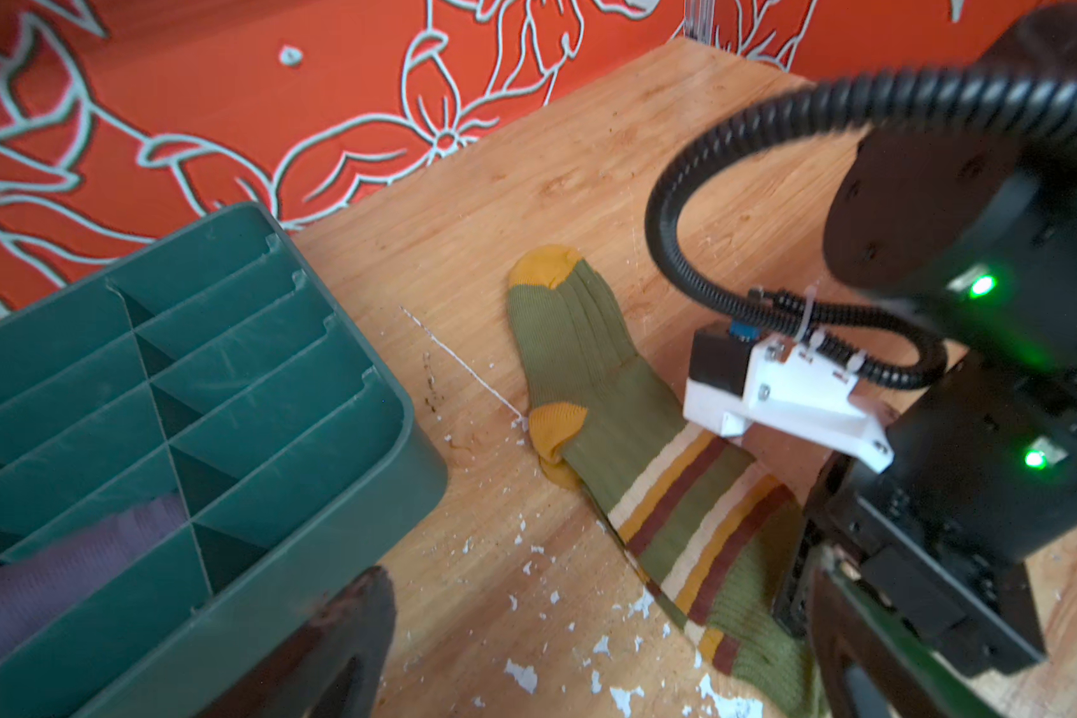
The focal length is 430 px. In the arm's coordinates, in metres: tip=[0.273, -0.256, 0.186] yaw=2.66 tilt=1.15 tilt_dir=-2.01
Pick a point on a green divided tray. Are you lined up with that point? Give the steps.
Green divided tray: pixel (192, 376)
Where the gripper would land if lowered vertically: (622, 666)
Offset right in the picture: about -0.285 m
Offset up in the picture: about 0.151 m
Picture right, in the arm's axes = (cos(yaw), sin(yaw)) = (cos(2.66), sin(2.66)) = (-0.886, 0.463)
Picture up, in the arm's axes = (-sin(yaw), cos(yaw)) = (-0.463, -0.886)
Move = offset right * picture right + offset up * picture up = -0.285 * (-0.886, 0.463) + 0.151 * (-0.463, -0.886) = (0.183, -0.266) m
Target = tip + move = (0.273, -0.256) + (0.183, -0.266) = (0.456, -0.522) m
Length of the move = sqrt(0.183^2 + (-0.266)^2) = 0.323 m
Lined up (within 0.02 m)? 0.323 >= 0.02, so no
